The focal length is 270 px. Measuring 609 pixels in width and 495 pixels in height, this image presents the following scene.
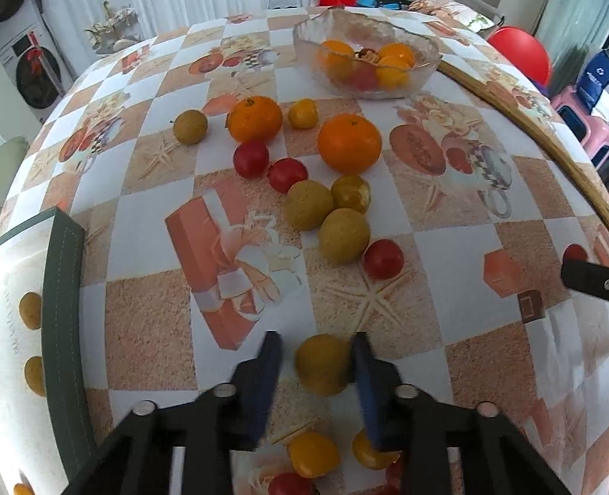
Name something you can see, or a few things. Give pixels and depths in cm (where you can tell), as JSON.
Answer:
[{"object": "yellow-green plum", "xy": [323, 364], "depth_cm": 10.2}, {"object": "glass bowl", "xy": [419, 78]}]

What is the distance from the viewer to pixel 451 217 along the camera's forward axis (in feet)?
0.499

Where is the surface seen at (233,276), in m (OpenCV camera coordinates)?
(-0.037, 0.015, 0.139)

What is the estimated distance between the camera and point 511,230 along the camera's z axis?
148 mm

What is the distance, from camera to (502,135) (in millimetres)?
191

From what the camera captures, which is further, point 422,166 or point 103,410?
point 422,166

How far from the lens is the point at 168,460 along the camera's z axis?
0.052m

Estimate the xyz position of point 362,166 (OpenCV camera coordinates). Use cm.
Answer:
(3.3, -4.8, 15.3)

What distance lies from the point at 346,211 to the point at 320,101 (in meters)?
0.123

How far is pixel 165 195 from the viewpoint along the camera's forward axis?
0.536 feet

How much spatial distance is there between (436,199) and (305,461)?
6.39 inches

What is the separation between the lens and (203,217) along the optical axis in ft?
0.507

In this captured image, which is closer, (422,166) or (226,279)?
(226,279)

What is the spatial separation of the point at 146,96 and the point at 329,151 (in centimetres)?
22.7

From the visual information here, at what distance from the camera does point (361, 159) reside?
0.148 m

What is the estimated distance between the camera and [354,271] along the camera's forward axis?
139 millimetres

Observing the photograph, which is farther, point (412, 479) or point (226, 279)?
point (226, 279)

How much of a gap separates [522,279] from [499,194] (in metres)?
0.066
